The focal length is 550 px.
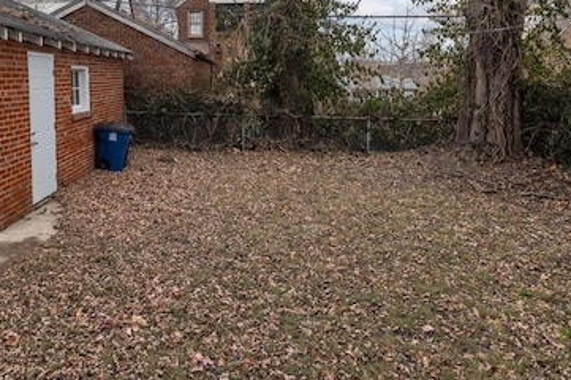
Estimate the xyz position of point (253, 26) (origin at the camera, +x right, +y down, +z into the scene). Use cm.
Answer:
(-77, -390, 1291)

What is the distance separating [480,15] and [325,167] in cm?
408

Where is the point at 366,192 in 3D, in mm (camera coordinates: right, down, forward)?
(1279, 26, 9060)

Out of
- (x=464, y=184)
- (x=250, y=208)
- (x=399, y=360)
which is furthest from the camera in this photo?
(x=464, y=184)

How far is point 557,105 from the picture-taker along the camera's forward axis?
405 inches

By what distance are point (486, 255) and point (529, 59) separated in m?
6.25

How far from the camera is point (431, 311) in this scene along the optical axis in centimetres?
465

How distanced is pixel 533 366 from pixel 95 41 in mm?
9312

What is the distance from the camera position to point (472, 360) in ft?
12.8

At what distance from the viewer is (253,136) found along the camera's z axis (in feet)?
43.4

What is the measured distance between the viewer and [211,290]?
4833 mm

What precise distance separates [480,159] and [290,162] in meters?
3.78

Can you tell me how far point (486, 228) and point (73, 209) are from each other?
17.7 feet

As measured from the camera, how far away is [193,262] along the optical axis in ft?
18.1

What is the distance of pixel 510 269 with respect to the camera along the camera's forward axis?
18.8 feet

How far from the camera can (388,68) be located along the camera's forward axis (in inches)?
927

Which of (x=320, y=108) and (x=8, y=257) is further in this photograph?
(x=320, y=108)

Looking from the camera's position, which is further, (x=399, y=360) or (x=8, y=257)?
(x=8, y=257)

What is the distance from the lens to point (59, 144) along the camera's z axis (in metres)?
8.38

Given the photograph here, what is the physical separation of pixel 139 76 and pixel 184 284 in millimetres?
12180

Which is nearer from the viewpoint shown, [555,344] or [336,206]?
[555,344]

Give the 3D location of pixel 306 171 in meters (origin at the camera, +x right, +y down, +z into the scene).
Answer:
(0.38, -0.37, 10.94)

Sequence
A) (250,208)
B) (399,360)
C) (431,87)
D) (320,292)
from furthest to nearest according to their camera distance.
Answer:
(431,87) → (250,208) → (320,292) → (399,360)
